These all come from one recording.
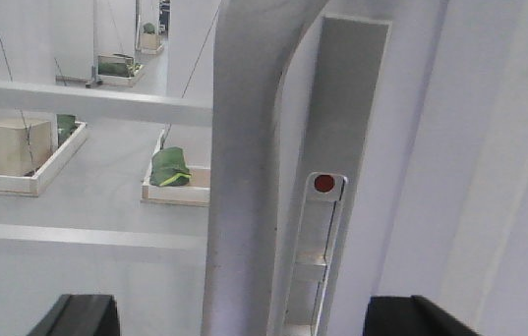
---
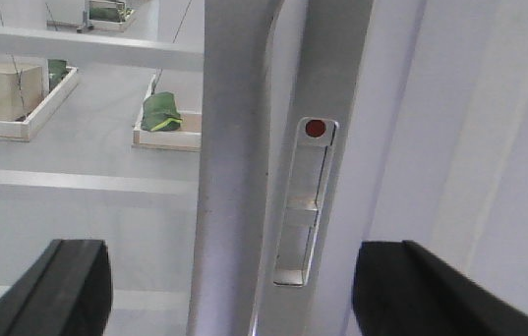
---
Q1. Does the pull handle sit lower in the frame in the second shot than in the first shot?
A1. no

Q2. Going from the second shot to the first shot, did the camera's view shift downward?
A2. no

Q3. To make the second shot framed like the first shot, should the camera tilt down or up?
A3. up

